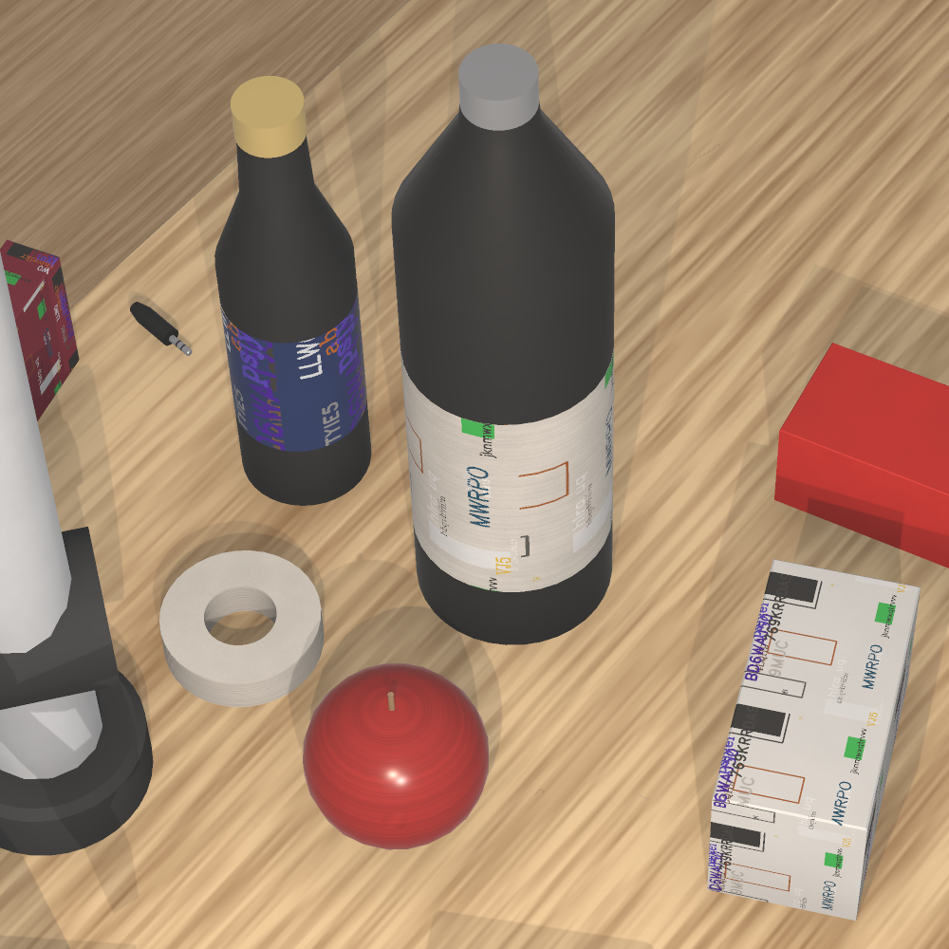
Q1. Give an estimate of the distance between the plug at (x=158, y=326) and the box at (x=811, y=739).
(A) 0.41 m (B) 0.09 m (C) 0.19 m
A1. (A) 0.41 m

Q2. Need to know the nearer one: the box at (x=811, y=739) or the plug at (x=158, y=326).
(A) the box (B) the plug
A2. (A) the box

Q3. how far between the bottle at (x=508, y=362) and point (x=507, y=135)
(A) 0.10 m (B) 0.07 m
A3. (A) 0.10 m

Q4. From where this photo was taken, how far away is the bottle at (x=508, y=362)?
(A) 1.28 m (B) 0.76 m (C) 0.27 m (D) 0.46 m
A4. (A) 1.28 m

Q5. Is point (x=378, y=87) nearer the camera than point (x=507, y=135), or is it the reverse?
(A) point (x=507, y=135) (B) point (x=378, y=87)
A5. (A) point (x=507, y=135)

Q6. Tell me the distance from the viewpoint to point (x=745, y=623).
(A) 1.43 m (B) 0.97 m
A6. (A) 1.43 m

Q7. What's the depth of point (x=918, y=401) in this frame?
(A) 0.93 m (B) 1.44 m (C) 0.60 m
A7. (B) 1.44 m

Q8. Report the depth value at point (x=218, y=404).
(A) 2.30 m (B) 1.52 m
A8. (B) 1.52 m

